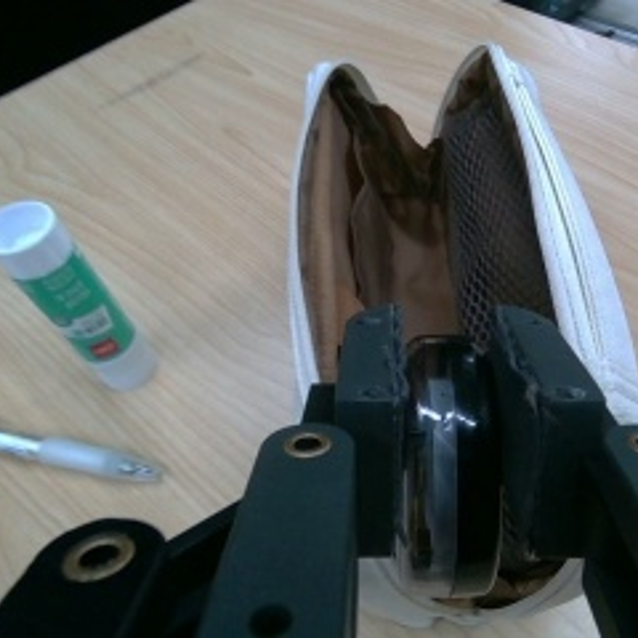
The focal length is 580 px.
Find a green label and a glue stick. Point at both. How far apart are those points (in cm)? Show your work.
Green label: pixel (67, 293), depth ~ 21.3 cm
Glue stick: pixel (25, 237), depth ~ 19.5 cm
Difference across the image ~ 1.9 cm
Depth difference = 21.3 - 19.5 = 1.8 cm
Total distance = sqrt(difference across the image**2 + depth difference**2) = sqrt(1.9**2 + 1.8**2) = 2.6 cm
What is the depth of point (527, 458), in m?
0.078
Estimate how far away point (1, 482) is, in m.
0.244
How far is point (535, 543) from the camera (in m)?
0.079
